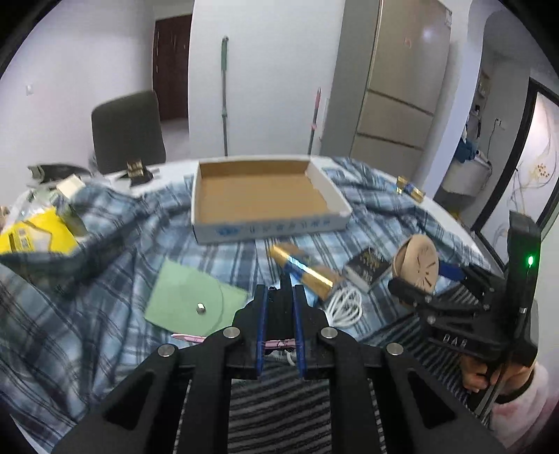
<question>What depth does the camera see the green snap pouch at pixel (x=192, y=300) at? (Unit: inches) Leave out the unit.</question>
<answer>7.7</answer>
<question>Please compute the straight-line distance between the green snap pouch at pixel (x=192, y=300) and the striped cloth at pixel (x=279, y=412). (Unit: inches) Leave out the unit.</question>
<answer>5.2</answer>
<question>Of the two, the black box at pixel (x=367, y=263) and the spot at pixel (x=356, y=405), which is closest to the camera?</question>
<answer>spot at pixel (x=356, y=405)</answer>
<question>Say which is nearer to the lens: the disc at pixel (x=417, y=260) or the chair at pixel (x=127, y=132).</question>
<answer>disc</answer>
<question>Estimate how far the chair at pixel (x=127, y=132) lies from the spot at pixel (x=222, y=402) in the physical scene. (Unit: inches) Leave out the unit.</question>
<answer>44.9</answer>
